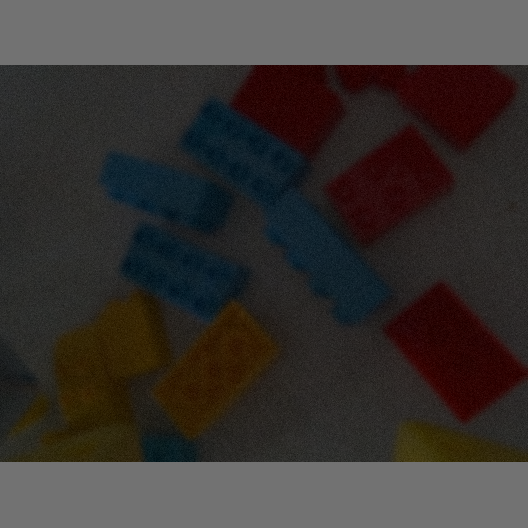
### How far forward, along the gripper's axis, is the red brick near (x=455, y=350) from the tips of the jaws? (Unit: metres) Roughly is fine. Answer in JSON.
{"estimate_m": 0.08}

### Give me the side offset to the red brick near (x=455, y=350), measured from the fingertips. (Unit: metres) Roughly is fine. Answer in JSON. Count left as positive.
{"left_m": -0.08}

